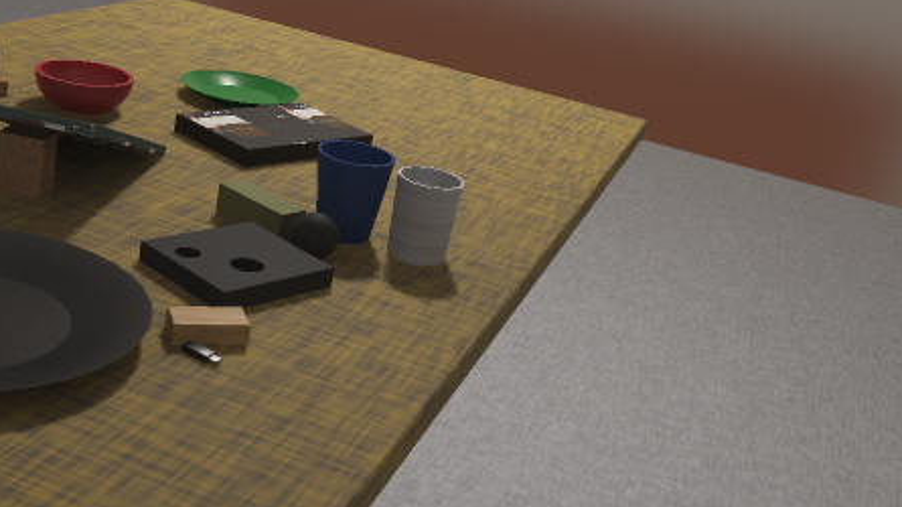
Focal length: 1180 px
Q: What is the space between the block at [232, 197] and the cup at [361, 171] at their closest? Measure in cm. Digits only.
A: 2
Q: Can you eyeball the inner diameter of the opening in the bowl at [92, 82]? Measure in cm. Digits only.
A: 10
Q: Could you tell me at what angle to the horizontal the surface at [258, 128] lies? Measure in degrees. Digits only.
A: 0
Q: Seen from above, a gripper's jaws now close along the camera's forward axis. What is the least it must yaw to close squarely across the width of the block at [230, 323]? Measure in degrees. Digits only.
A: 22
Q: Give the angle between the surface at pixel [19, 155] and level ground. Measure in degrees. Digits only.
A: 90
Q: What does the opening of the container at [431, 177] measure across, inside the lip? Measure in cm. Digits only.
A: 6
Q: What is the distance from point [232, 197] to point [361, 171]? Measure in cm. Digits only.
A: 13
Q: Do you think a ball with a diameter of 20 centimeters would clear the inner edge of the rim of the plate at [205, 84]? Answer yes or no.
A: No.
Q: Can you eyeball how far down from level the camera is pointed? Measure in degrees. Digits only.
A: 21
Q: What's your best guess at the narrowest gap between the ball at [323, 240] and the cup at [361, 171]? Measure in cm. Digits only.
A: 3
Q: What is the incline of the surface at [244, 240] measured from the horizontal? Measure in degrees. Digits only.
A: 0
